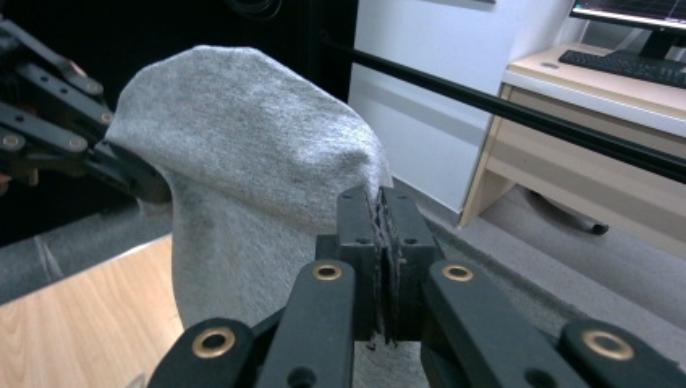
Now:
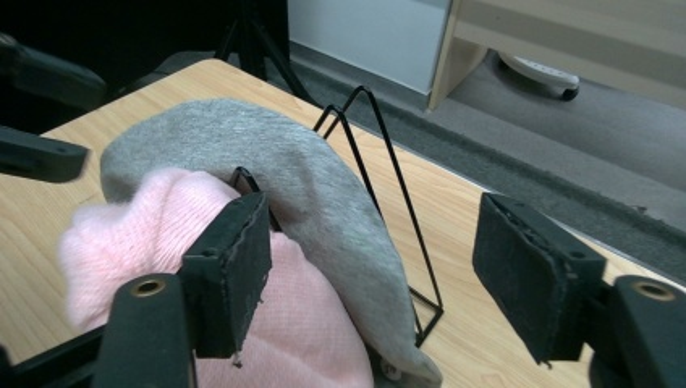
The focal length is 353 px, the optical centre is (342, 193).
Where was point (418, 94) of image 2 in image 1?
[450, 212]
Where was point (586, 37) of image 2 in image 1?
[605, 190]
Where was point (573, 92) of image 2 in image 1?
[603, 228]
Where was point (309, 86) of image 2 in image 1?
hidden
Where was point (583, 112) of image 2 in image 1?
[613, 248]
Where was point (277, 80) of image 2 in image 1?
hidden
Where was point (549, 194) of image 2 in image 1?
hidden
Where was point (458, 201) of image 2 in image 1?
hidden
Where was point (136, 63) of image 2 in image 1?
hidden
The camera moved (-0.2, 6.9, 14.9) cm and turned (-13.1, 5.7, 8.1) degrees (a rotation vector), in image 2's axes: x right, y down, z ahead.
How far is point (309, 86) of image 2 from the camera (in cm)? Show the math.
In image 1: hidden, so can't triangulate
Depth ≈ 158.2 cm
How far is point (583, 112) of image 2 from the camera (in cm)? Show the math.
In image 1: (613, 248)
Lens distortion: small
Without the rotation = (613, 248) rotated by (13.1, -5.7, -8.1) degrees = (561, 132)
Disparity in x = 561 - 583 = -22 px
Pixels from centre = 561 - 342 = 219 px
Depth = (focal length * move right - pixels from centre * move ahead) / disparity = (353 * (-0.2) - 219 * 14.9) / (-22) = (-70.6 - 3263.1) / (-22) = -3333.7 / (-22) = 151.5 cm
